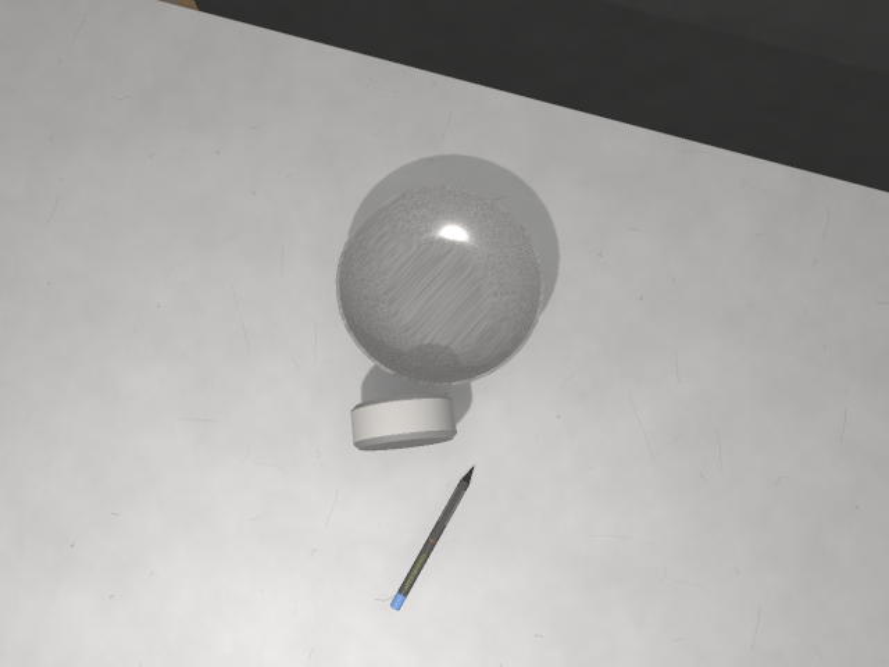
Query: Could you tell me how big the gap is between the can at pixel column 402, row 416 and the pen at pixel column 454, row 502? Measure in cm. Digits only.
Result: 3.6
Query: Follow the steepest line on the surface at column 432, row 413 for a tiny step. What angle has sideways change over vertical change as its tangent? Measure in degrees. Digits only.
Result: 55
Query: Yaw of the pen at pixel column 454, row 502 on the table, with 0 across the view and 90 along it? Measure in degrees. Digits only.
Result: 60
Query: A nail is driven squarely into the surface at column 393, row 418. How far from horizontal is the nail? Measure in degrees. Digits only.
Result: 80
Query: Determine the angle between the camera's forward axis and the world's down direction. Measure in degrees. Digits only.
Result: 13
